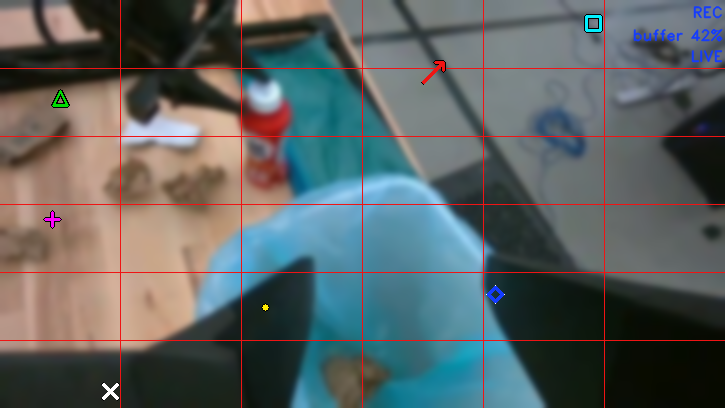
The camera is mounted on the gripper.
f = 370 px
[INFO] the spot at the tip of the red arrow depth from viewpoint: 200 centimetres.
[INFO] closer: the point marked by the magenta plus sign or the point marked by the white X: The point marked by the white X.
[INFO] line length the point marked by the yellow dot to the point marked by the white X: 4 centimetres.
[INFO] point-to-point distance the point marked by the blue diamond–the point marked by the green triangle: 72 centimetres.
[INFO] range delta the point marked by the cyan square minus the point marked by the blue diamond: 241 centimetres.
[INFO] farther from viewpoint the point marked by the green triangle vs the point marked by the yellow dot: The point marked by the green triangle.
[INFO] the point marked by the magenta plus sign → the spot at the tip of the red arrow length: 191 centimetres.
